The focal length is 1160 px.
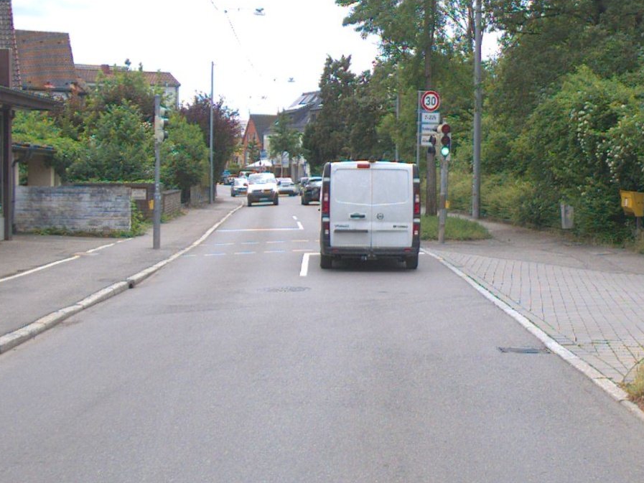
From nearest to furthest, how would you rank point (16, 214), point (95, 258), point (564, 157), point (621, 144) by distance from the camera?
point (95, 258), point (621, 144), point (564, 157), point (16, 214)

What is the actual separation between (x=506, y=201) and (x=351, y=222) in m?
21.3

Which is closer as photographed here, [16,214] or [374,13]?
[16,214]

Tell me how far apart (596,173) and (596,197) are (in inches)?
25.3

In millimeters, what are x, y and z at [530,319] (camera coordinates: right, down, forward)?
(2494, 892, 13707)

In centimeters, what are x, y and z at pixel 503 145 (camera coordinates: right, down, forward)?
(731, -369, 4626)

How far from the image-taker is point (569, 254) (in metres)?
26.7

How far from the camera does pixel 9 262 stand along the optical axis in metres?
22.9

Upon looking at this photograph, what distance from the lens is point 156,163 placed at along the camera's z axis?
45.8 metres

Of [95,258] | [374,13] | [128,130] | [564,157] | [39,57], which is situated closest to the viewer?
[95,258]

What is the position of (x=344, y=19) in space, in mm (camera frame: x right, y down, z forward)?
(717, -6779, 36972)

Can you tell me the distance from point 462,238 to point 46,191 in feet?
38.0

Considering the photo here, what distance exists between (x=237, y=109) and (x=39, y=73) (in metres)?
12.5

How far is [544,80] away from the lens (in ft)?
115

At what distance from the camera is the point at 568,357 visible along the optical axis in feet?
35.5

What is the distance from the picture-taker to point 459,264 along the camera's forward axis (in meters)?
23.0

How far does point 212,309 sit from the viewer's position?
15.7 metres

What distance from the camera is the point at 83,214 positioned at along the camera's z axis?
3280 centimetres

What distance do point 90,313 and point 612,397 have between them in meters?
8.71

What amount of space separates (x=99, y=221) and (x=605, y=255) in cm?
1420

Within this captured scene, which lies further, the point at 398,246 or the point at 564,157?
the point at 564,157

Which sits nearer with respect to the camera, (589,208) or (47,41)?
(589,208)

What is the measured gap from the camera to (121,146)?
141 ft
